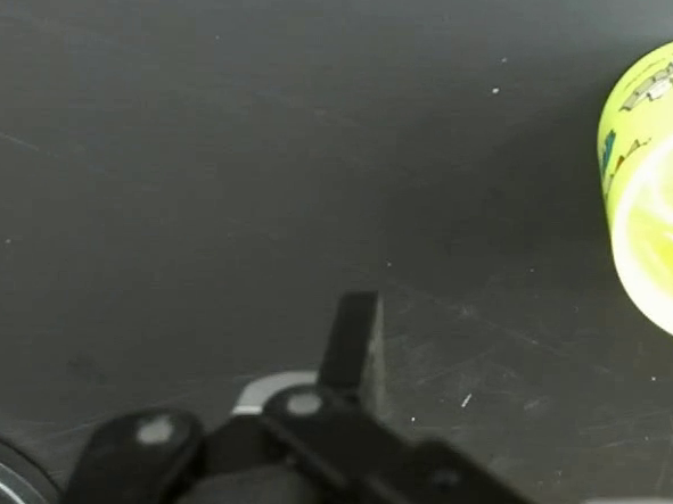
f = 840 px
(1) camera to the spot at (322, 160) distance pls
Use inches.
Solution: It's 14 in away.
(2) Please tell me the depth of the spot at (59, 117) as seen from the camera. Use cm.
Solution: Its depth is about 38 cm.
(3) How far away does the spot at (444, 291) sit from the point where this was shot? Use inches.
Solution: Roughly 15 in from the viewpoint.
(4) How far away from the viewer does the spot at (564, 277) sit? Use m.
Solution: It's about 0.36 m away.
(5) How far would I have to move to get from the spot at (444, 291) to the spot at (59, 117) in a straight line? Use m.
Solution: Estimated: 0.18 m.
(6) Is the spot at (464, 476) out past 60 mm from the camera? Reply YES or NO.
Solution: YES
